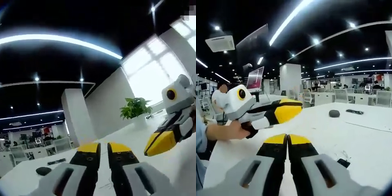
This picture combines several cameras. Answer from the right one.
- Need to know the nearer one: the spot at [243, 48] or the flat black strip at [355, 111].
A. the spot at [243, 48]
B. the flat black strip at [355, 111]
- B
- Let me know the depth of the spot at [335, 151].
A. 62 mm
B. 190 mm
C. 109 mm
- B
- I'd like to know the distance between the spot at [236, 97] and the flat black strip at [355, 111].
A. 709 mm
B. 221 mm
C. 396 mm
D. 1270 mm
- A
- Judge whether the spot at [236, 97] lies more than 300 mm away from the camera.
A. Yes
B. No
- B
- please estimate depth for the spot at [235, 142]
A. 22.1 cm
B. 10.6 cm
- A
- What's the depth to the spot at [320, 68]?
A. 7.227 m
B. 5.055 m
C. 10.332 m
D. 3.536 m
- B
